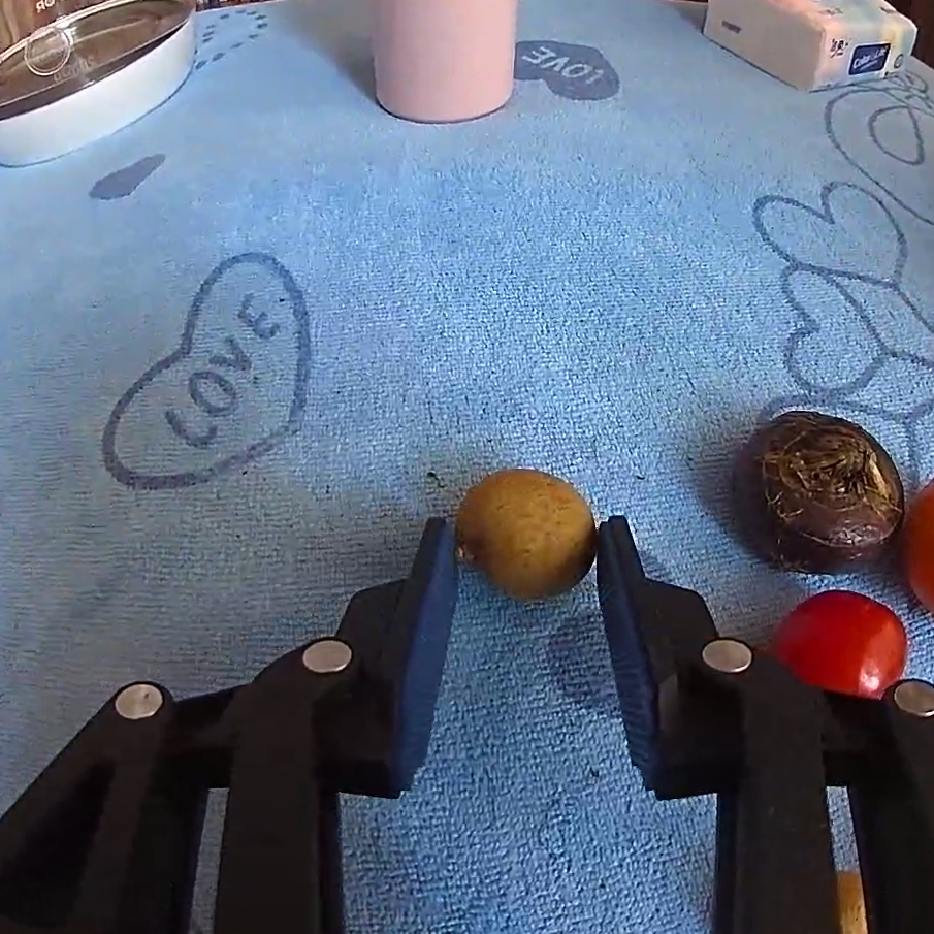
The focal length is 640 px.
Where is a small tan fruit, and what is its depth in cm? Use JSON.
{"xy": [525, 535], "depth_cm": 11.8}
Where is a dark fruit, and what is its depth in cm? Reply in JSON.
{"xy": [828, 490], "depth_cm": 12.6}
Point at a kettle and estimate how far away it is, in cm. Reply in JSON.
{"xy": [49, 3], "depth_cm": 19.7}
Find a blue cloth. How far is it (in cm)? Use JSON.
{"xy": [430, 313], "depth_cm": 18.0}
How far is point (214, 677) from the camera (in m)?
0.110
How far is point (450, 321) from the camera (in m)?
0.179
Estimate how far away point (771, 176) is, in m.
0.244
